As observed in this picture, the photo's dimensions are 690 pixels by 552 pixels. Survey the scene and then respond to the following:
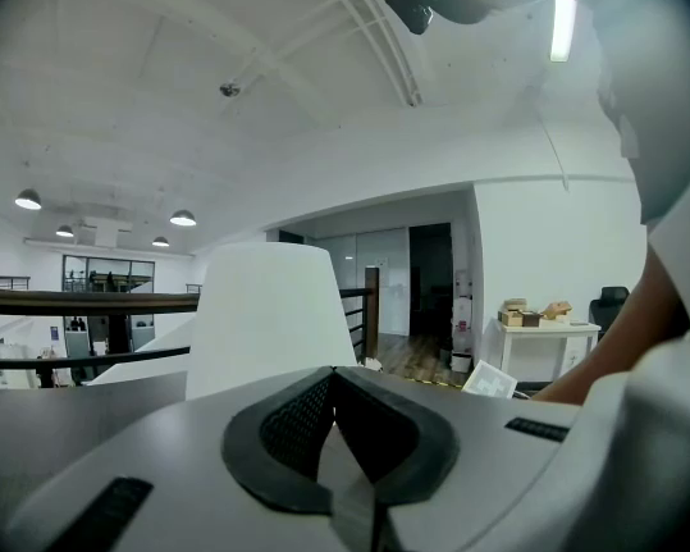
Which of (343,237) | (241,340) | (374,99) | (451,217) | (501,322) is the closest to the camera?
(241,340)

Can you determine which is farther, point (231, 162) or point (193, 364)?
point (231, 162)

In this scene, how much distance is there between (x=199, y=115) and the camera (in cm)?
191.5

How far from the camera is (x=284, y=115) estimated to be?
235.5 cm

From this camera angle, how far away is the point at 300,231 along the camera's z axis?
470.6 cm

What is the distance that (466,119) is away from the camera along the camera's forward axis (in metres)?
1.74

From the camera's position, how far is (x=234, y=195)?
3.85m

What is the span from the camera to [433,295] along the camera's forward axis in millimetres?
3932

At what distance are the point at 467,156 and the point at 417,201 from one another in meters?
1.98

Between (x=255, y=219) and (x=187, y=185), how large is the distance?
2.11 metres

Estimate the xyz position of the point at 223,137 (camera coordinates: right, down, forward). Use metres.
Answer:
(-2.046, -2.374, 2.504)

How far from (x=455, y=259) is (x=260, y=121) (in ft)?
13.82

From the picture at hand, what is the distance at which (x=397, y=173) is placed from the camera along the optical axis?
2162 millimetres

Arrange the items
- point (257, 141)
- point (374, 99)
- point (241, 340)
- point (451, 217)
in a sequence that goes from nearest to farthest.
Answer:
1. point (241, 340)
2. point (374, 99)
3. point (257, 141)
4. point (451, 217)

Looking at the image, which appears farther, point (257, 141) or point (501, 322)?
point (257, 141)

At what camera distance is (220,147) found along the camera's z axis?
271.6cm

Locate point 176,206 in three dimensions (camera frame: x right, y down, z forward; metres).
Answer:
(-4.579, -1.895, 4.007)

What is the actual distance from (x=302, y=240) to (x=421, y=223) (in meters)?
2.94

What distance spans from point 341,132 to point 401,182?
1372 mm

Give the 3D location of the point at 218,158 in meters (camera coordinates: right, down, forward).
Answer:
(-2.434, -2.301, 2.952)

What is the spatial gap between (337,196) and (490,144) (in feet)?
6.64

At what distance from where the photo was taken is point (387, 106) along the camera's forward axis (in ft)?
7.30
